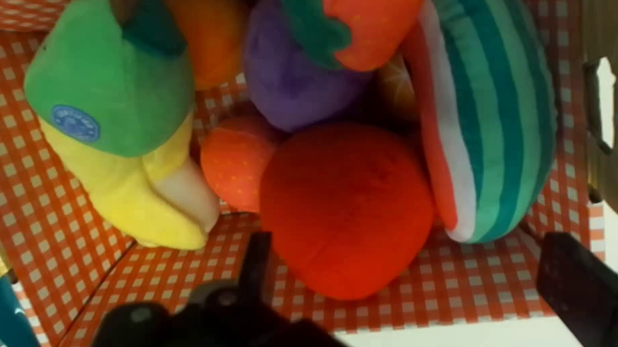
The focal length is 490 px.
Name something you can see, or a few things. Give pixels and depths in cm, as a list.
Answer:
- purple toy (292, 74): 20.4 cm
- striped watermelon slice (489, 89): 17.4 cm
- plain red round toy (347, 210): 19.4 cm

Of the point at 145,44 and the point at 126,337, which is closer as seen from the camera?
the point at 126,337

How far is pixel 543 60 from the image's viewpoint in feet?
0.608

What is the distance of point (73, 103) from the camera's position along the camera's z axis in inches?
7.49

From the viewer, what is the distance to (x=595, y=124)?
7.00 inches

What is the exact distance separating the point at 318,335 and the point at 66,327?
0.203 metres

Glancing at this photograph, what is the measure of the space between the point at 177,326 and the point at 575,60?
0.522 feet

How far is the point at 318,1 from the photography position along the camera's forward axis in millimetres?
152

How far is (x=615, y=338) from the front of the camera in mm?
93

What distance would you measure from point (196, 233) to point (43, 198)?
77 millimetres

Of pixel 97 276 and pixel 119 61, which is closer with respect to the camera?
pixel 119 61

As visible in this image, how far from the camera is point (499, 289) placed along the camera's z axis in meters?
0.216

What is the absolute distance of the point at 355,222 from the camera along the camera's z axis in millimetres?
194

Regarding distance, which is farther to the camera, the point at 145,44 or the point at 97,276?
the point at 97,276

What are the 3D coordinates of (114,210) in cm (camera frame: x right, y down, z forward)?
(-9.7, 1.9, 24.7)

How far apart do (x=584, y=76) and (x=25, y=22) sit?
0.238 m

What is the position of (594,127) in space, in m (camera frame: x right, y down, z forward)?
(0.102, -0.017, 0.178)

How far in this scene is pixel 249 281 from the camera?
0.408 feet
